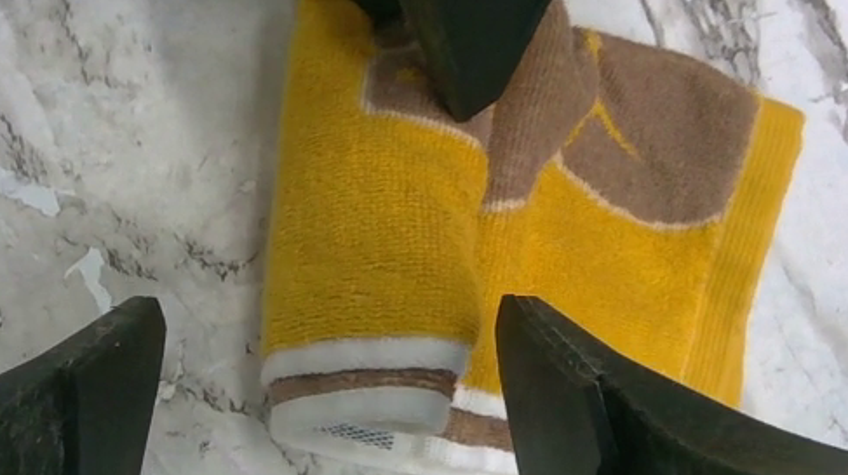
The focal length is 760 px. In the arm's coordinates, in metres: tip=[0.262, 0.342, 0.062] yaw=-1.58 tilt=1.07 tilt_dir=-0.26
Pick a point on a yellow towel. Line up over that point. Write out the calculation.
Yellow towel: at (589, 199)
Going straight down, the gripper lands at: (308, 311)
Offset right in the picture: about 0.094 m
Offset up in the picture: about 0.033 m
Picture right, in the arm's axes = (cos(yaw), sin(yaw)) = (cos(-1.58), sin(-1.58)) = (-0.009, -1.000)
Picture up, in the arm's axes = (-sin(yaw), cos(yaw)) = (1.000, -0.009)
Move = offset right * picture right + offset up * picture up = 0.094 * (-0.009, -1.000) + 0.033 * (1.000, -0.009) = (0.032, -0.094) m
Target = tip + move = (0.262, 0.342) + (0.032, -0.094) = (0.294, 0.248) m
Length of the move = sqrt(0.032^2 + (-0.094)^2) = 0.099 m
Lined up before moving (within 0.02 m)? 0.099 >= 0.02, so no
